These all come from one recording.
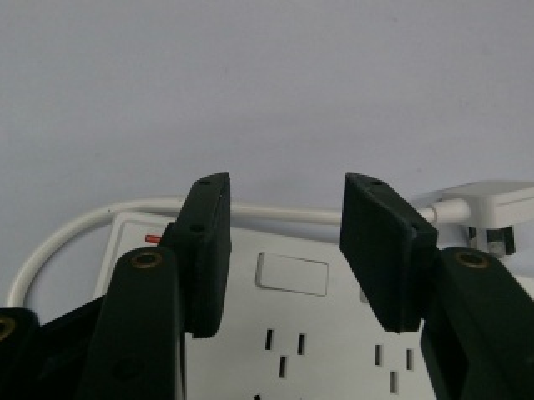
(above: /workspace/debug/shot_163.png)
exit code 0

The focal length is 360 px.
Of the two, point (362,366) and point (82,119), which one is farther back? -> point (82,119)
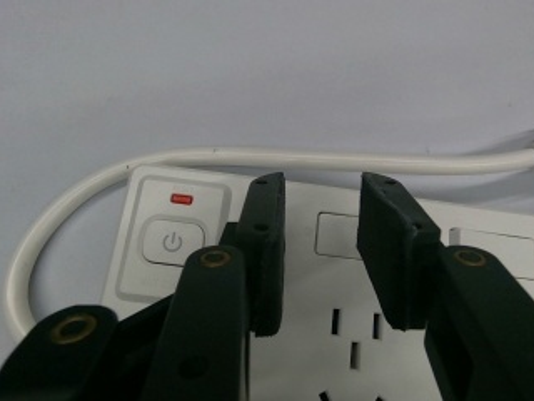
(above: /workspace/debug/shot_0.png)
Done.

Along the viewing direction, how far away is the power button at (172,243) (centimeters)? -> 11.2 centimeters
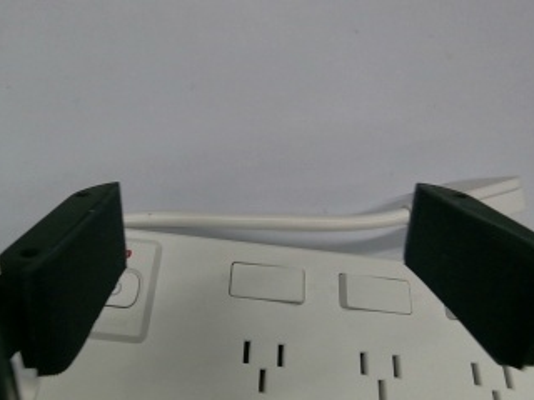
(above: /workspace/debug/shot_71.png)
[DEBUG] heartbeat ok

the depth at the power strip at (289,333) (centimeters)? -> 13.7 centimeters
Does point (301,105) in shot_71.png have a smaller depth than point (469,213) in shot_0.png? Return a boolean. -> false
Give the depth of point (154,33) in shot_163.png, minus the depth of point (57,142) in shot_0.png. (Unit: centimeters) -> 6.3 centimeters
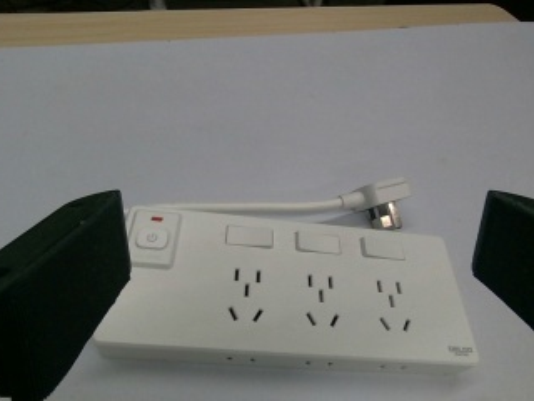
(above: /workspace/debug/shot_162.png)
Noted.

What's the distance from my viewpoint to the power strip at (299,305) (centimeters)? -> 20.8 centimeters
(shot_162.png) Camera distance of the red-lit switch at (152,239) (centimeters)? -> 21.6 centimeters
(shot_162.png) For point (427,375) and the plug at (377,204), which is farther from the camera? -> the plug at (377,204)
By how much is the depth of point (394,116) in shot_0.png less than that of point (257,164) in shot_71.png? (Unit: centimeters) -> 4.4 centimeters
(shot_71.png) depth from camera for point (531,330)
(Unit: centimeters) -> 7.2 centimeters
